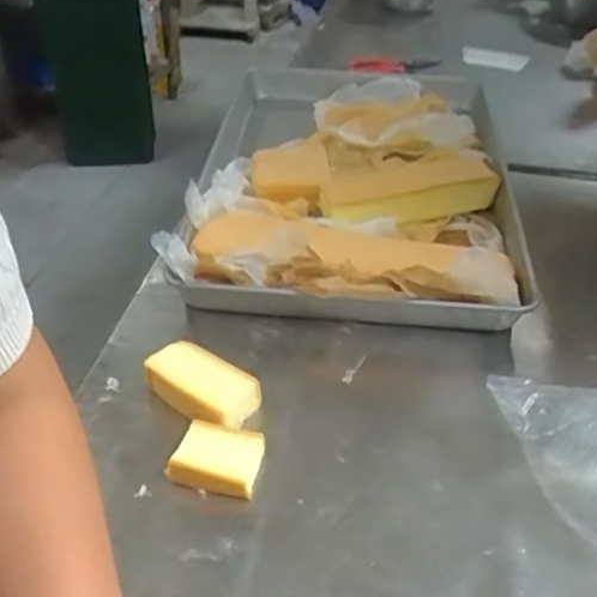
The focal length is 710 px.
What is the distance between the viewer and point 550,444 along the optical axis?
56.4 cm

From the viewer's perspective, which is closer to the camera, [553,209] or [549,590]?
[549,590]

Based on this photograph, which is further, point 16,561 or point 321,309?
point 321,309

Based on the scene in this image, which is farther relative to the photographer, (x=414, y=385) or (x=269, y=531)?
(x=414, y=385)

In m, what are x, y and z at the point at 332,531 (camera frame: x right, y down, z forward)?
(0.027, 0.187, 0.568)

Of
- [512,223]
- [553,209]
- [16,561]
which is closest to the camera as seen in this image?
[16,561]

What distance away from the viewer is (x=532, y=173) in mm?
1051

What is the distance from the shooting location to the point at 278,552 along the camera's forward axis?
55.4 centimetres

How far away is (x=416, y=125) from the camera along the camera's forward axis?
107.8 cm

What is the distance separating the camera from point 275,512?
586 mm

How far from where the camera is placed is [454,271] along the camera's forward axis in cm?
71.6

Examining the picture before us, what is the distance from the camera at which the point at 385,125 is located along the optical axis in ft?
3.617

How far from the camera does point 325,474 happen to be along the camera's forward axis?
61.5 cm

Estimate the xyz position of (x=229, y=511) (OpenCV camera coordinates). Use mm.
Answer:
(-57, 176, 587)

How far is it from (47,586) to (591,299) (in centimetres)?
81.2

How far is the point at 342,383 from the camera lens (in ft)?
2.327

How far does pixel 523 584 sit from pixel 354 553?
130 millimetres

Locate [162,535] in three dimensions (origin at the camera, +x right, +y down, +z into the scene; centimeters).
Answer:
(-10.8, 18.7, 56.1)

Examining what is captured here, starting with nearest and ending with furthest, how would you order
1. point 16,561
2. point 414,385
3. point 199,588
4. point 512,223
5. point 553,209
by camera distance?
point 16,561, point 199,588, point 414,385, point 512,223, point 553,209

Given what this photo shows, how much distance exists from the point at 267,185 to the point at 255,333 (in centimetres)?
26.4

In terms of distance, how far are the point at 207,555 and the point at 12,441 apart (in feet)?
0.811

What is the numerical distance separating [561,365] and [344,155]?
0.441 m

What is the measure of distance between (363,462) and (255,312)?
0.739 ft
